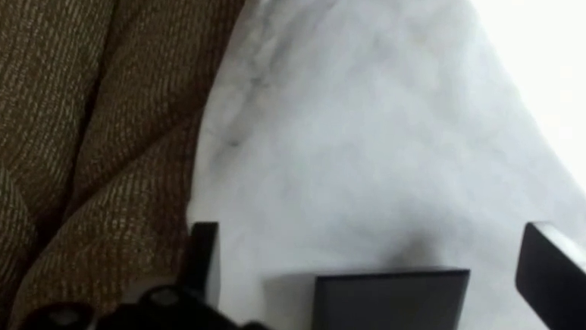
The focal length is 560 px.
Q: Depth of the surface at 260,21 from the viewer? Use metres. Just the number.
A: 0.215
Q: Of the cushion located at 166,74 and the remote located at 389,317, is the latter farther from the camera? Yes or no?
A: No
Q: Range to the white case located at 348,121? Use metres. Just the number.
A: 0.193
Q: If you measured from the camera, would the surface at 495,328 or the surface at 50,174 be closer?
A: surface at 495,328
Q: Estimate the distance between the camera and the surface at 535,41. Use metres. Just the number.
A: 0.213
Q: Need the closer of the surface at 547,264 and the surface at 515,130 to the camera.
A: surface at 547,264
Q: What distance separates the surface at 193,235 from the camera? Use metres. Just the number.
A: 0.143
Q: From the remote located at 389,317, how far is the cushion located at 166,74? Use metres. Just the number.
A: 0.138
